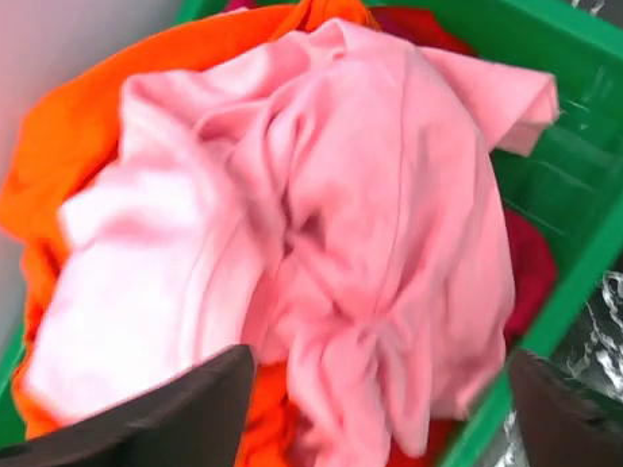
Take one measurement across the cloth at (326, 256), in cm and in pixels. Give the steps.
True size ~ 17.8 cm
Opposite edges: (82, 191), (511, 306)
Size in pixels = sqrt((511 - 82)**2 + (306 - 191)**2) = 444 px
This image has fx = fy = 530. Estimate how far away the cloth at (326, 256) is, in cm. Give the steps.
Distance from the camera = focal length * true size / size in pixels = 530 * 17.8 / 444 = 21.2 cm
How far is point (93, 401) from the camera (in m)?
0.19
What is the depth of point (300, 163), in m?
0.19
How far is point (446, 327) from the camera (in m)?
0.23
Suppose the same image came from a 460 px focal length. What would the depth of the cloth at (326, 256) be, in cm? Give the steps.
Distance from the camera = focal length * true size / size in pixels = 460 * 17.8 / 444 = 18.4 cm
